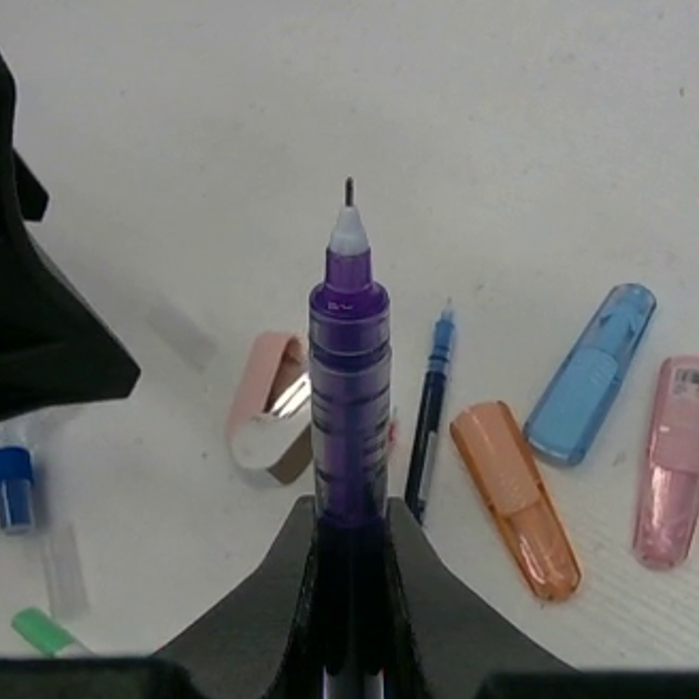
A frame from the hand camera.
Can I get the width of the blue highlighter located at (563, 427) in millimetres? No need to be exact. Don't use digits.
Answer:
twenty-three millimetres
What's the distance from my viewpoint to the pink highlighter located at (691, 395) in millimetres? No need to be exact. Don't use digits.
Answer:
three hundred thirty-two millimetres
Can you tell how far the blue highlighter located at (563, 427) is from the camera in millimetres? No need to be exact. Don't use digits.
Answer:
three hundred forty millimetres
